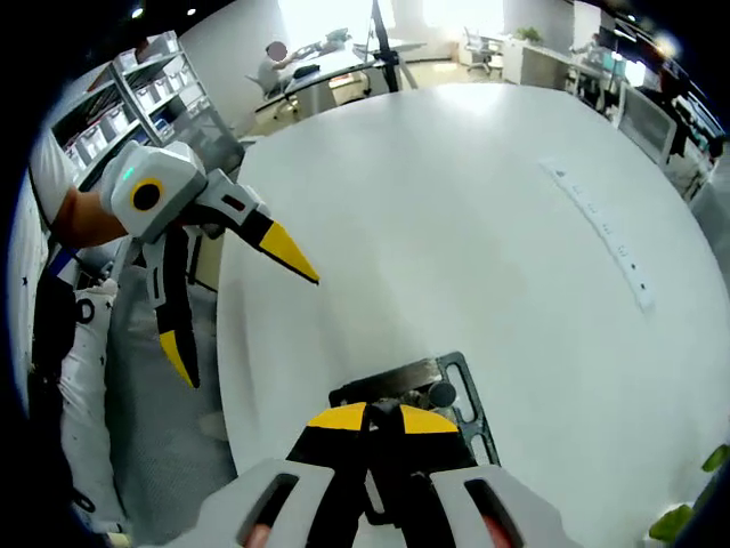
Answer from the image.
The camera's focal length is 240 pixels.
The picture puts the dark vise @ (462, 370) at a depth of 0.212 metres.
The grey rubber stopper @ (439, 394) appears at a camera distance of 0.155 metres.
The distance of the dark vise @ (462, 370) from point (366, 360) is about 0.095 metres.
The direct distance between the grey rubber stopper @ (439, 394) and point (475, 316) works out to 0.109 metres.
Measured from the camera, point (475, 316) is 0.236 metres away.
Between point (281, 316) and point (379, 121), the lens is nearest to point (281, 316).
